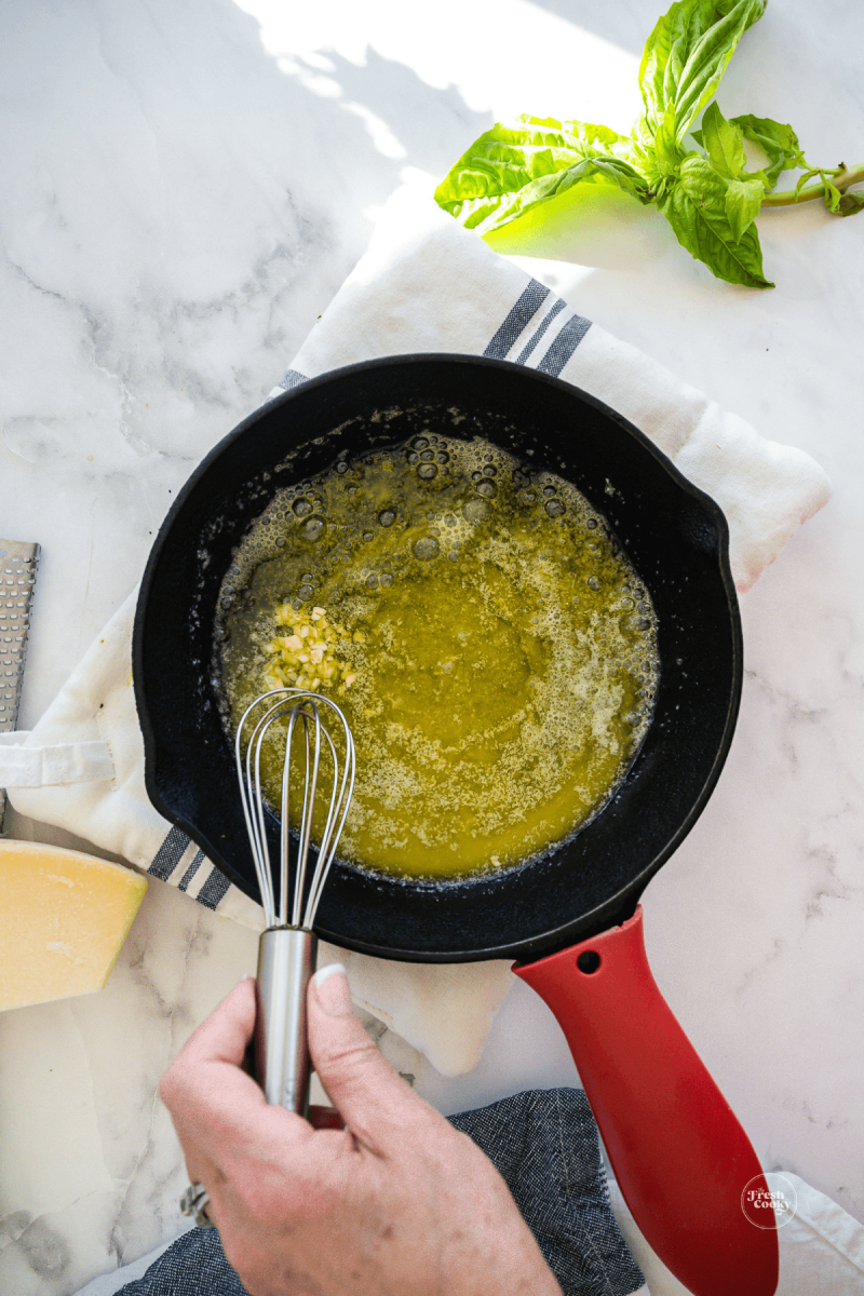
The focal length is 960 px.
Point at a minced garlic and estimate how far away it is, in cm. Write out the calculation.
Location: (306, 652)
Edges: (277, 610), (337, 692)
Span in pixels = sqrt((337 - 277)^2 + (692 - 610)^2) = 102 px
True span: about 3.7 cm
Distance from the camera = focal length * true span / span in pixels = 960 * 3.7 / 102 = 34.8 cm
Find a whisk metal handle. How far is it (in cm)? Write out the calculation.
Location: (284, 1016)
Edges: (283, 1106), (285, 927)
Span in pixels = sqrt((285 - 283)^2 + (1106 - 927)^2) = 179 px
True span: about 4.9 cm
Distance from the camera = focal length * true span / span in pixels = 960 * 4.9 / 179 = 26.3 cm
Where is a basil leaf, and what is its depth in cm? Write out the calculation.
Location: (534, 169)
Edges: (435, 192), (630, 145)
Span in pixels = sqrt((630 - 435)^2 + (192 - 145)^2) = 201 px
True span: about 7.5 cm
Distance from the camera = focal length * true span / span in pixels = 960 * 7.5 / 201 = 35.8 cm
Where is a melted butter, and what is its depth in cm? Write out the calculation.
Location: (449, 650)
Edges: (302, 487), (593, 814)
Span in pixels = sqrt((593 - 302)^2 + (814 - 487)^2) = 438 px
True span: about 16.2 cm
Distance from the camera = focal length * true span / span in pixels = 960 * 16.2 / 438 = 35.5 cm
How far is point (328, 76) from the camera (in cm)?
37.7
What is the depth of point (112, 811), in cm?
34.4
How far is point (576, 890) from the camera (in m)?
0.342
